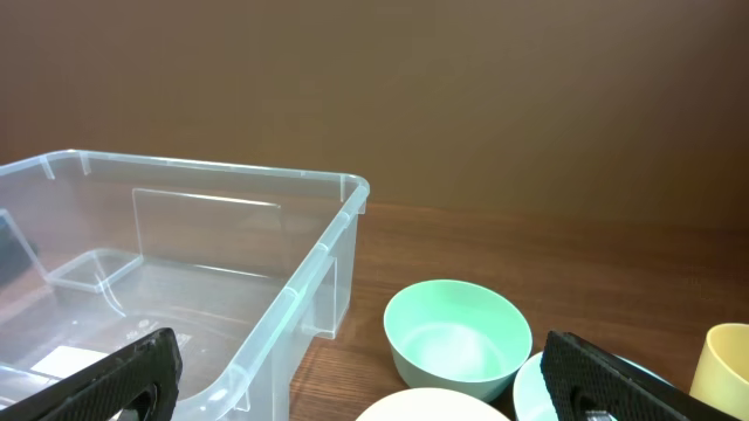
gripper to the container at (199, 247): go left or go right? left
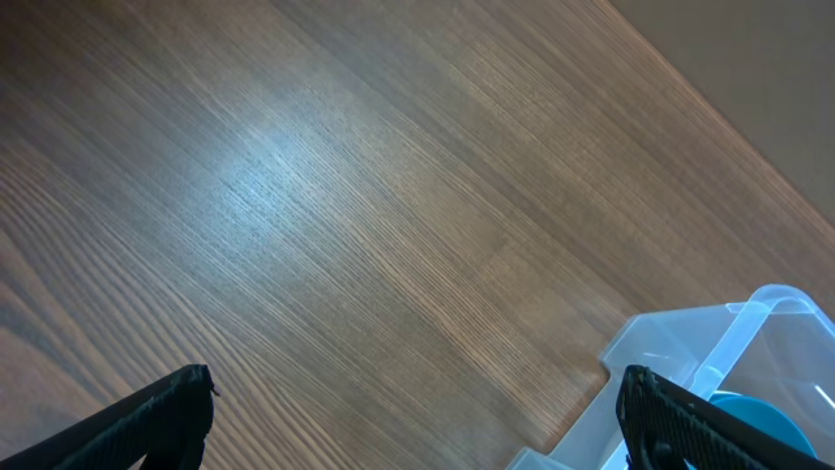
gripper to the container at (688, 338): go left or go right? right
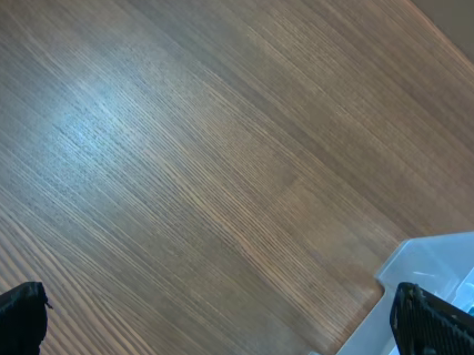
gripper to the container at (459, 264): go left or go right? right
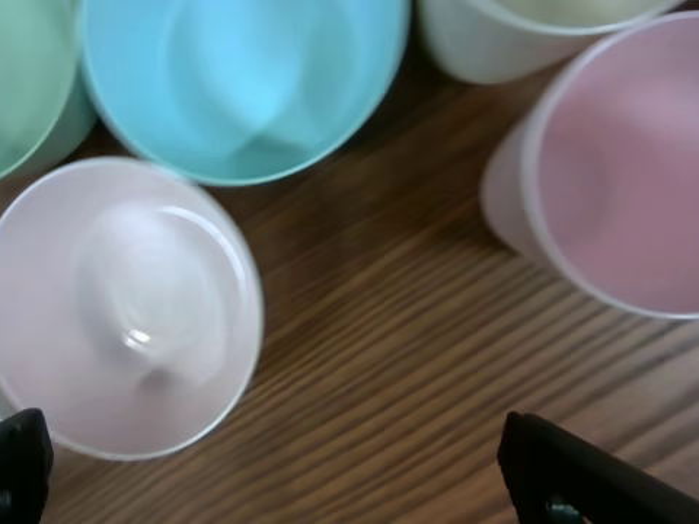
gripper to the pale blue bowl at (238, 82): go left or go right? left
